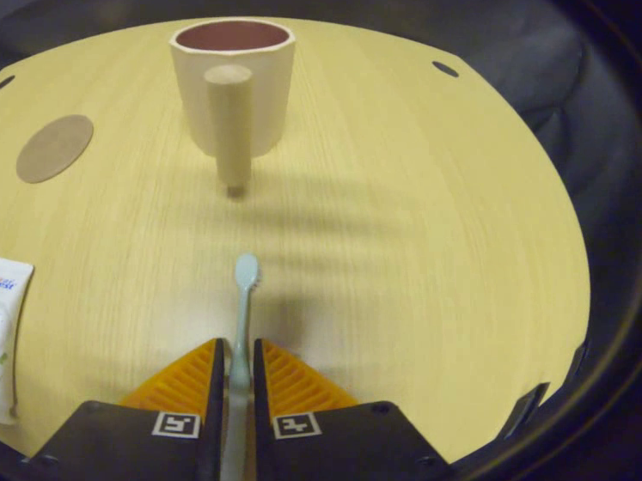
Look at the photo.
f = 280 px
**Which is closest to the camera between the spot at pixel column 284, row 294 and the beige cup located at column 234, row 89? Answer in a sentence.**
The nearer one is the beige cup located at column 234, row 89.

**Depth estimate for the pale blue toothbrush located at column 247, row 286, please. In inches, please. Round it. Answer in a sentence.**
I'd estimate 6 inches.

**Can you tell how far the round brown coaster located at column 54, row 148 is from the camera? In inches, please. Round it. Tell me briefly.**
6 inches or so.

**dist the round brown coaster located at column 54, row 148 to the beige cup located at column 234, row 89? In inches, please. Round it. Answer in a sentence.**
They're about 9 inches apart.

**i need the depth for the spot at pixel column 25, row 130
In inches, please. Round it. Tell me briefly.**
Looks like 6 inches.

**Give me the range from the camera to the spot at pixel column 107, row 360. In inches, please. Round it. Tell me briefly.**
Roughly 5 inches.

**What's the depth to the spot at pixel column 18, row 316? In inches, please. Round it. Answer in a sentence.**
The depth is 4 inches.

